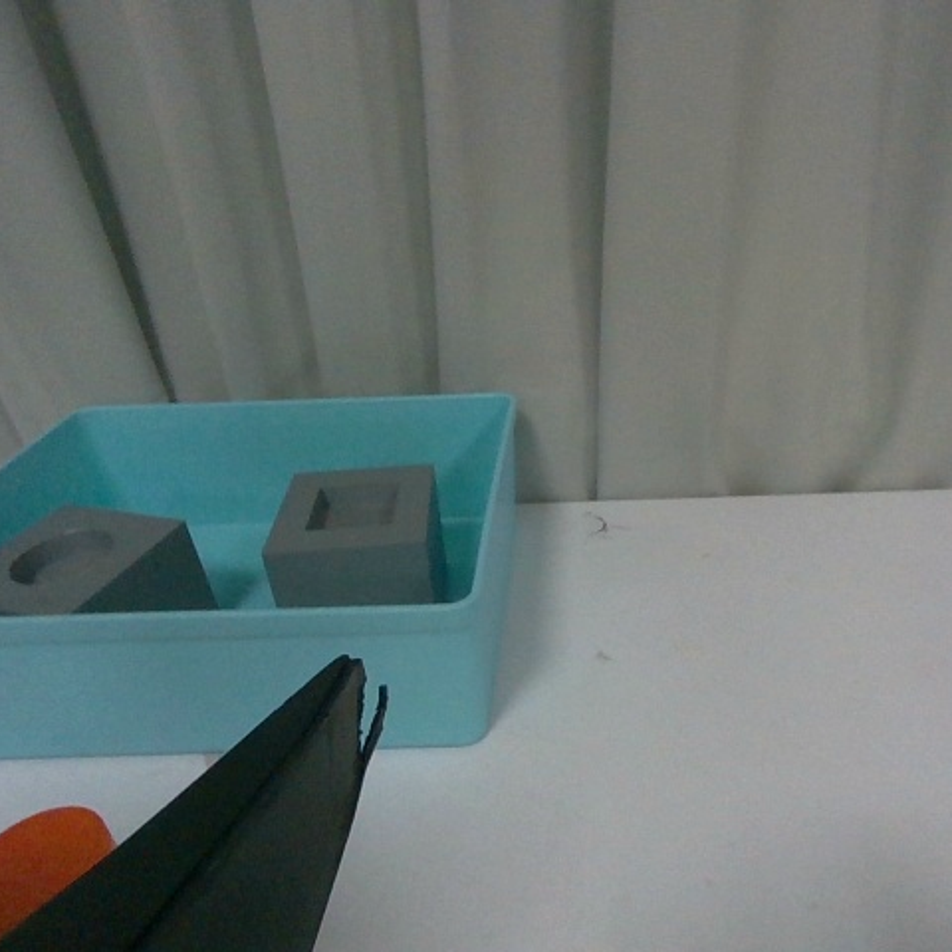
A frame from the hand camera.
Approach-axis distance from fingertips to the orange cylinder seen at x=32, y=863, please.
9.9cm
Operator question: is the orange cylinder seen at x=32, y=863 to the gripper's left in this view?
yes
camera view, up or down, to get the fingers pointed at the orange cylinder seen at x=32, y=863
down
